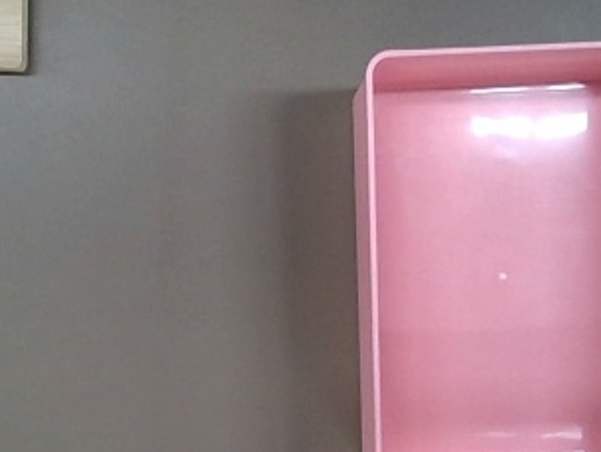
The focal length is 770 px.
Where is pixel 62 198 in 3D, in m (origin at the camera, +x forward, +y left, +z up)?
(0.577, 0.181, 0.021)

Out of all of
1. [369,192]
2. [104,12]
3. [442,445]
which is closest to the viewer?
[369,192]

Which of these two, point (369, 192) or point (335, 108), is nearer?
point (369, 192)

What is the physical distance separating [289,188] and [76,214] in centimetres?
16.3

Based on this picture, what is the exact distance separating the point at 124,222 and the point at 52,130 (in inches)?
3.41

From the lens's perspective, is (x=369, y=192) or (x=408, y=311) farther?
(x=408, y=311)

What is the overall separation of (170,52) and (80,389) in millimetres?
266

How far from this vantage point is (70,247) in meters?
0.579

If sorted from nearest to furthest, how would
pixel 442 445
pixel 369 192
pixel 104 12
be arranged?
pixel 369 192
pixel 104 12
pixel 442 445

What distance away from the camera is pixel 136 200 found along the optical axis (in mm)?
583

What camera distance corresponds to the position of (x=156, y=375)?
1.933ft

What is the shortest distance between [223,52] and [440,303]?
253 mm

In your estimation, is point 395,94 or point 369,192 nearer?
point 369,192

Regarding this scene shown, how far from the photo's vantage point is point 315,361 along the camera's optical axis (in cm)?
60.2

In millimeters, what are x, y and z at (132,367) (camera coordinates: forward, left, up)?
(587, 132, -111)

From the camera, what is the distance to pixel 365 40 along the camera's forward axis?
0.598 meters

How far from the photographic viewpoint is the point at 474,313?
61.2cm

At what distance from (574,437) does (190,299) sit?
32.8 centimetres

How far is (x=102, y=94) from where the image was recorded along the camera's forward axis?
578 mm

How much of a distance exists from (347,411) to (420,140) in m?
0.217

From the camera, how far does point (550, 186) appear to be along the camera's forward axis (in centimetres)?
61.5

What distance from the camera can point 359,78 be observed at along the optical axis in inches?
23.56

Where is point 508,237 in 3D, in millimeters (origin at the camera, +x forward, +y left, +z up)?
(613, -159, -11)
